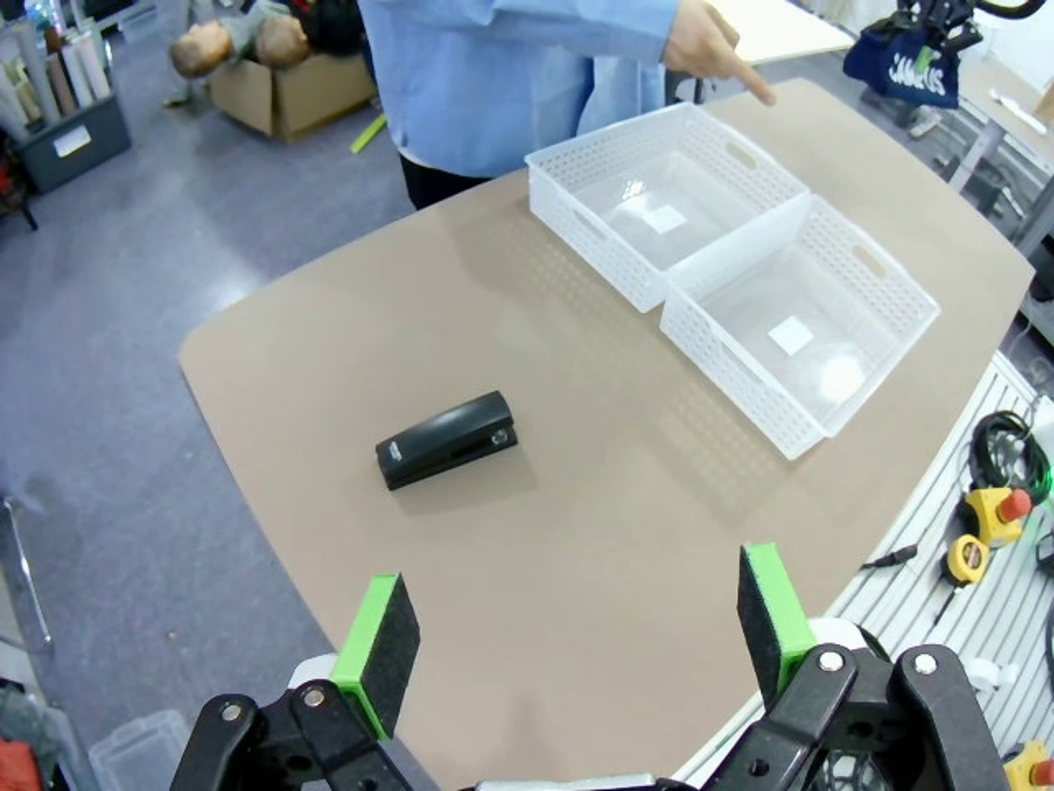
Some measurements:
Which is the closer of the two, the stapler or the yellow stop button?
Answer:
The stapler
